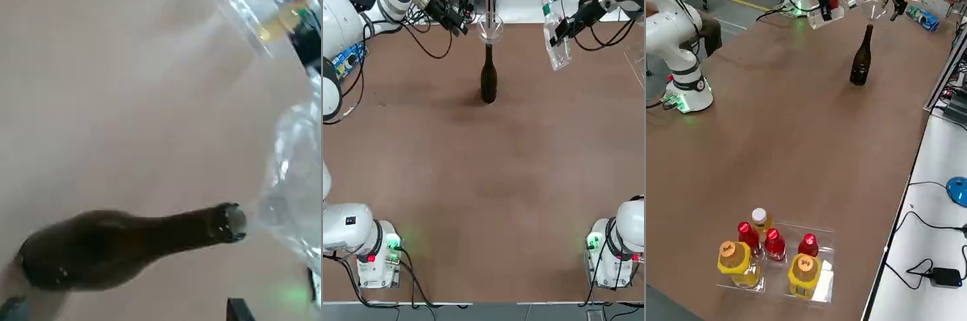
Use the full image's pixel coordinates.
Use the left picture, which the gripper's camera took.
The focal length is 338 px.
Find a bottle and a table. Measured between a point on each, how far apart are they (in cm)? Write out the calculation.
Bottle: pixel (103, 248), depth ≈ 31.9 cm
Table: pixel (84, 93), depth ≈ 54.9 cm
Gap across the image ≈ 22.3 cm
Depth gap = 54.9 - 31.9 = 23.0 cm
Straight-line distance = √(gap across the image² + depth gap²) = √(22.3² + 23.0²) = 32.0 cm
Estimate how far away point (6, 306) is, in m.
0.126
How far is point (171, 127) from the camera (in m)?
0.670
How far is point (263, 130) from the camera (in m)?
0.918
